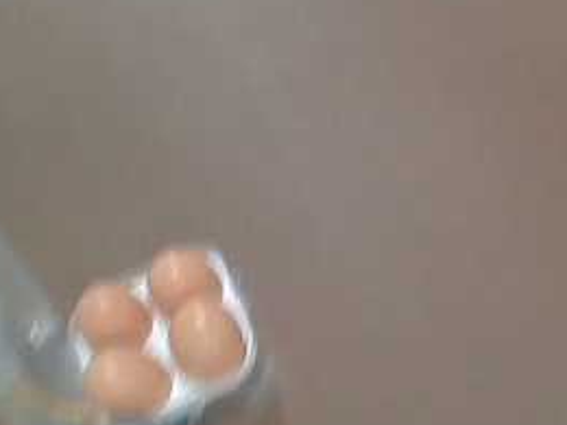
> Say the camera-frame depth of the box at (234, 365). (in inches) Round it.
19 inches
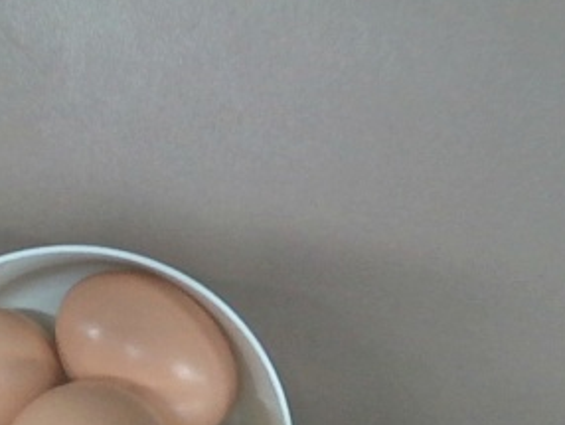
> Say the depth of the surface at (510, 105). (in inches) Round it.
10 inches
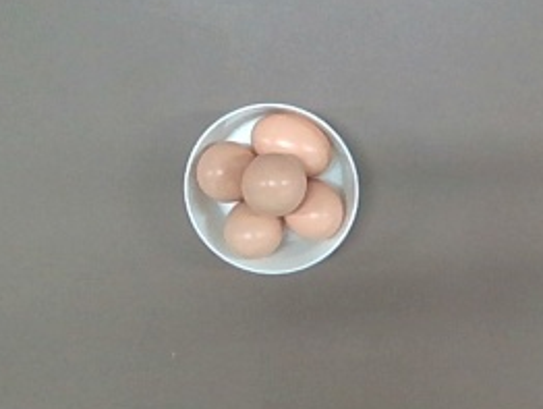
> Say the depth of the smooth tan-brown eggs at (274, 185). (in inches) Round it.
21 inches
